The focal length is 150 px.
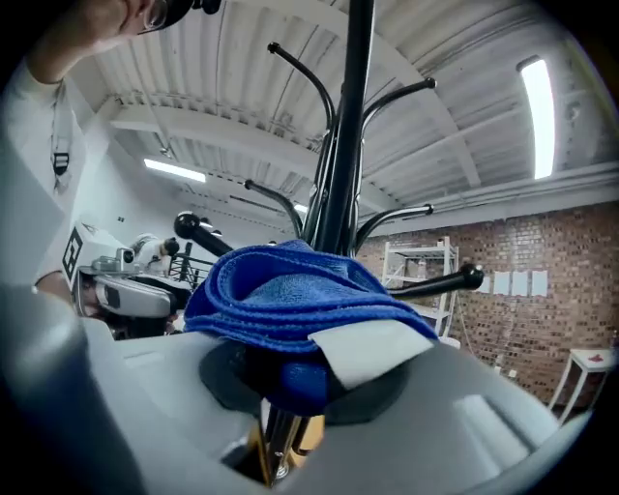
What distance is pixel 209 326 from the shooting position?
6.3 centimetres

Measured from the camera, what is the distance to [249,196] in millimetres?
3142

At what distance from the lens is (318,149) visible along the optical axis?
169.8cm

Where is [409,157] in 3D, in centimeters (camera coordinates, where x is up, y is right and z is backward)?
(103.5, 121.8, -140.2)

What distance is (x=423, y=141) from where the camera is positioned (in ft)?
3.721

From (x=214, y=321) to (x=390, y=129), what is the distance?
6.065 ft

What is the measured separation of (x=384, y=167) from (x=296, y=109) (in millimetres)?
1324

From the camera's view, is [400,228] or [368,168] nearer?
[368,168]

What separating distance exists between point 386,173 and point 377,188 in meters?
0.387

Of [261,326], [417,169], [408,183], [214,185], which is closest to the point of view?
[261,326]

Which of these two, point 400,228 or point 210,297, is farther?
point 400,228

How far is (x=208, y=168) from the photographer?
241.8cm

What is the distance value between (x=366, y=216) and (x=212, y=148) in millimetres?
3338

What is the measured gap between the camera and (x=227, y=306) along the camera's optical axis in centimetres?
6.4

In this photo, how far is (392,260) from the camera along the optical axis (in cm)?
244.3

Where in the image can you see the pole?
(353, 127)

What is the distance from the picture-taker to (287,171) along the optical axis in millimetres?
2297

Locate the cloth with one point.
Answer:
[291,295]

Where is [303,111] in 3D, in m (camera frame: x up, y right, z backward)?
(1.334, -0.050, -1.188)
